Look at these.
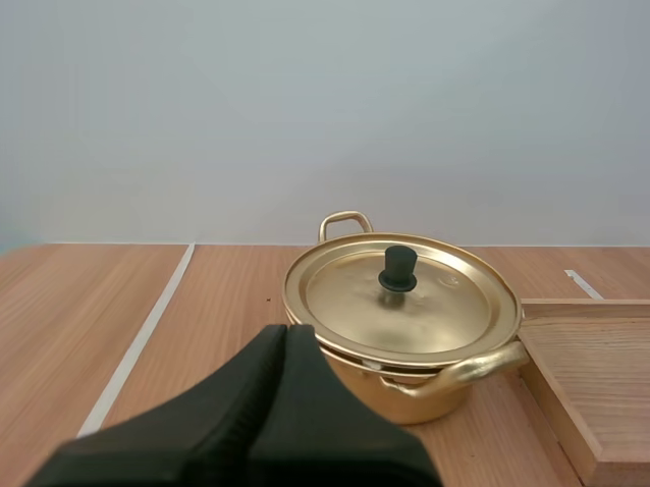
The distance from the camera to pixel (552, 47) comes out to 40 centimeters.
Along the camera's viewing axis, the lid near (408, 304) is 27 centimeters out.
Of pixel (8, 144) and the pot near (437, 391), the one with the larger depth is pixel (8, 144).
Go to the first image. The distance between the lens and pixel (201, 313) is 38 centimeters.
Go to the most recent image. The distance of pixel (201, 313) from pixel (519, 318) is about 28 centimeters.
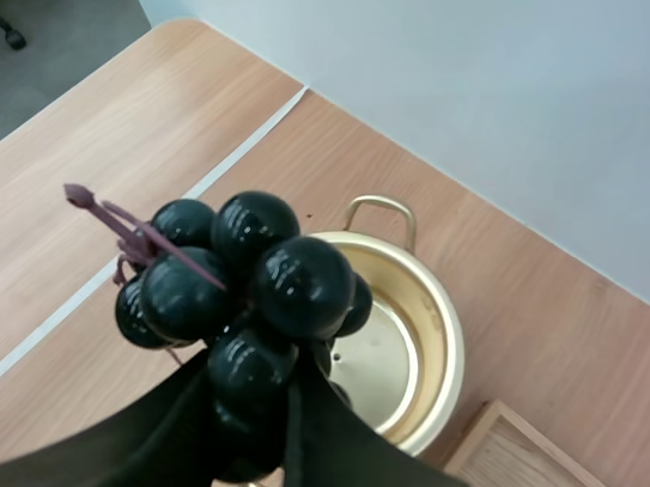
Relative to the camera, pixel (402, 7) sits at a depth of 33 centimeters.
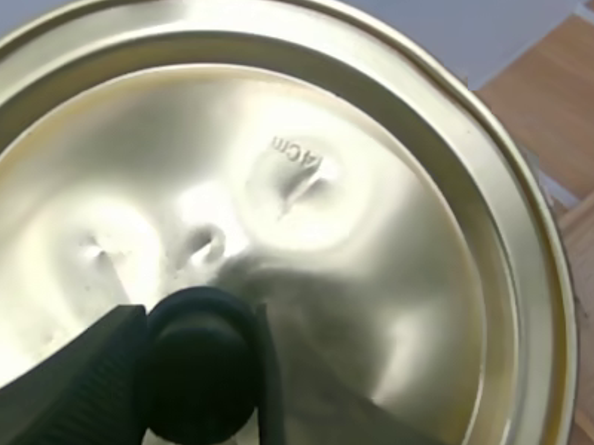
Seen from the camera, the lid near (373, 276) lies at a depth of 15 centimeters.
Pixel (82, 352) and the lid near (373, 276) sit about 8 centimeters from each other.
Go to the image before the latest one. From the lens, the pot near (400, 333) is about 36 centimeters away.
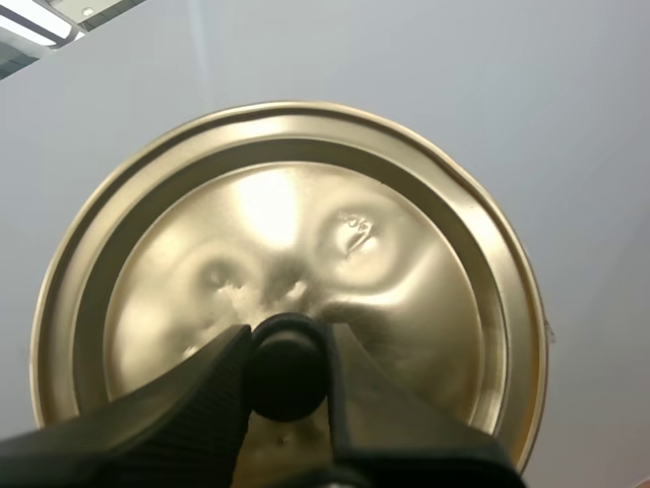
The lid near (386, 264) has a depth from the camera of 14 centimeters.
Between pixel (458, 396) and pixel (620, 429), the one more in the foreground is pixel (458, 396).
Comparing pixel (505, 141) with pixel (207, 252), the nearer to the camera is pixel (207, 252).
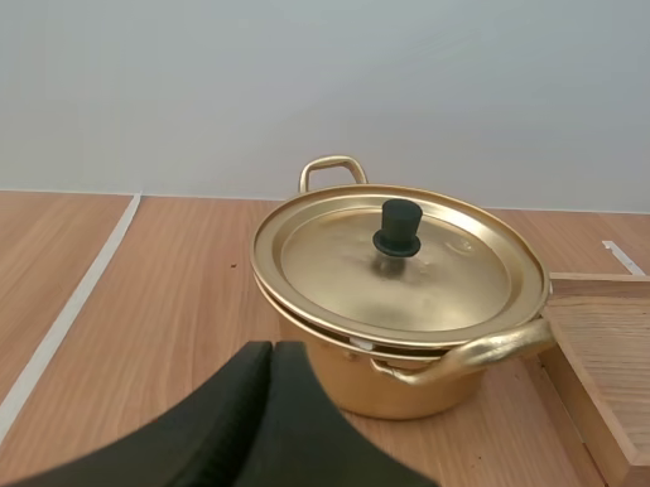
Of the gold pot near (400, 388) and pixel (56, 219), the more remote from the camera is pixel (56, 219).
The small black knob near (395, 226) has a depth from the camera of 27 centimeters.
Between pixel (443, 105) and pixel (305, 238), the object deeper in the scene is pixel (443, 105).
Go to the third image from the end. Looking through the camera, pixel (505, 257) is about 14 centimeters away.
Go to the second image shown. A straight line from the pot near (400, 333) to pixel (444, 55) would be 21 centimeters long.
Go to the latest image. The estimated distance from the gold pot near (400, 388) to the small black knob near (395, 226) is 9 centimeters.
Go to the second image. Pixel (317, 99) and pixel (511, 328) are 30 centimeters apart.
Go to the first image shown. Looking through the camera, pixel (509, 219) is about 49 centimeters away.
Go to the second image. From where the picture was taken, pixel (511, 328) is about 38 centimeters away.
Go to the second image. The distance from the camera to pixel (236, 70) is 52 centimeters.
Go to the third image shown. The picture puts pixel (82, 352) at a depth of 10 centimeters.
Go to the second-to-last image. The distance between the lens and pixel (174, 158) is 14 centimeters.
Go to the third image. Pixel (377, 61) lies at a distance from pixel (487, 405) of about 9 centimeters.
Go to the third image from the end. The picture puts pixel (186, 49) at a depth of 14 centimeters.
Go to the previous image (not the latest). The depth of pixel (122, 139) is 40 centimeters.
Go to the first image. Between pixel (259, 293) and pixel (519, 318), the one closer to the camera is pixel (519, 318).
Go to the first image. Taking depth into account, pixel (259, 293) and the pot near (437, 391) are 24 centimeters apart.
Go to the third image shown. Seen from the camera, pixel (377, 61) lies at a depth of 14 centimeters.
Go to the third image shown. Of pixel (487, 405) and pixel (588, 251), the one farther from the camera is pixel (588, 251).
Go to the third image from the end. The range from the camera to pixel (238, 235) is 15 centimeters.
